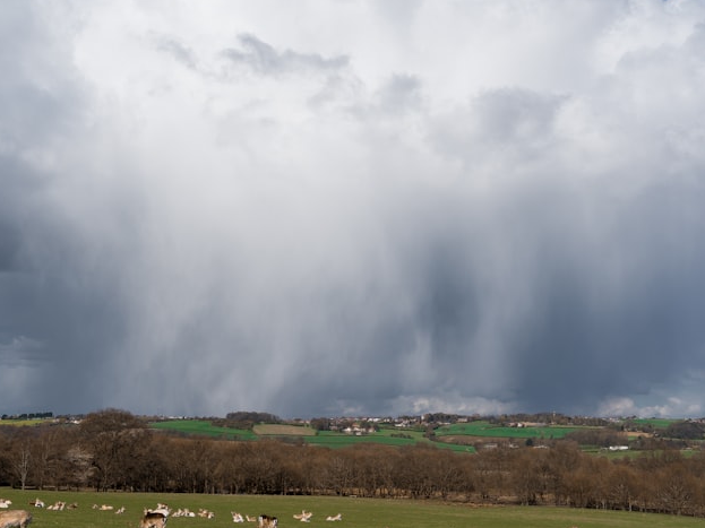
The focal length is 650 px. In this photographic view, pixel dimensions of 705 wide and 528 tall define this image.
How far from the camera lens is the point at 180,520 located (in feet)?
191

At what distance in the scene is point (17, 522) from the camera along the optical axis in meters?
30.9

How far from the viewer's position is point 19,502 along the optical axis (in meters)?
70.2

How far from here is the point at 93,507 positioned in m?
68.7

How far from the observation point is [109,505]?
70.3 m

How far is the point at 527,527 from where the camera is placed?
79.2 m

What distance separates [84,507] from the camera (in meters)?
68.3

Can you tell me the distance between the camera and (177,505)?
257ft
